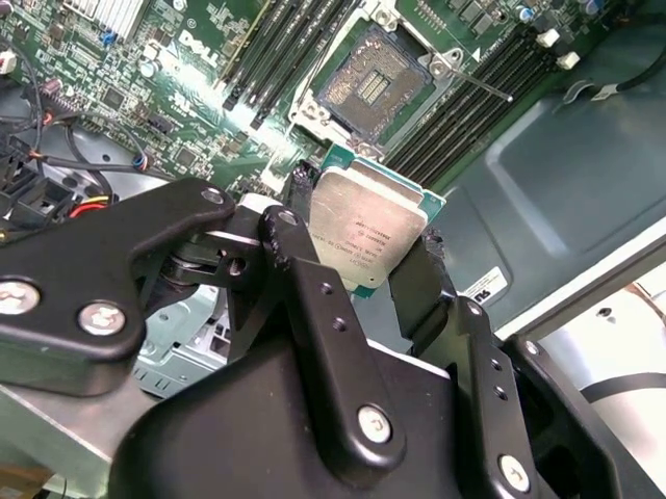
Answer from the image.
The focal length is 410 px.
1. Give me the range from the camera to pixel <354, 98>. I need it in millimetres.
269 mm
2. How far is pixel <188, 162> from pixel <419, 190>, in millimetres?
211 mm
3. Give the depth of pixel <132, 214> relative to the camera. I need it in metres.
0.084 m
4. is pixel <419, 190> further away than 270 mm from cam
No
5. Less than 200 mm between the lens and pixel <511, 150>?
No
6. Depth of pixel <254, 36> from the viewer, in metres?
0.250 m
